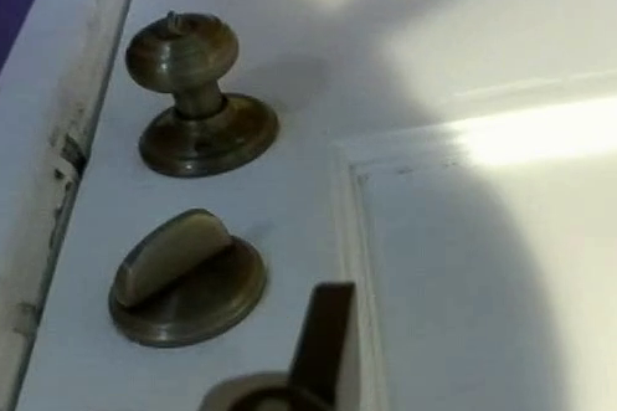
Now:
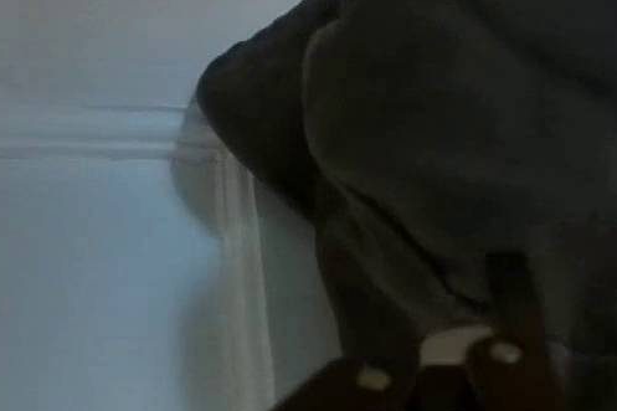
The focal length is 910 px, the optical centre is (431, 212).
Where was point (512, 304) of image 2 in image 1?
on the gripper
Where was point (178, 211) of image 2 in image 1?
out of view
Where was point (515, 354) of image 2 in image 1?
on the gripper
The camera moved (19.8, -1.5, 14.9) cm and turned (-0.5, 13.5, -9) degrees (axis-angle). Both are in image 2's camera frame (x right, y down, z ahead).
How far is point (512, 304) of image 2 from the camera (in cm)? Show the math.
Match in image 1: it moves with the camera, so can't triangulate
Estimated depth ≈ 14.6 cm
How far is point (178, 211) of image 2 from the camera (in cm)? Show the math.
Match in image 1: out of view, so can't triangulate
Estimated depth ≈ 32.7 cm
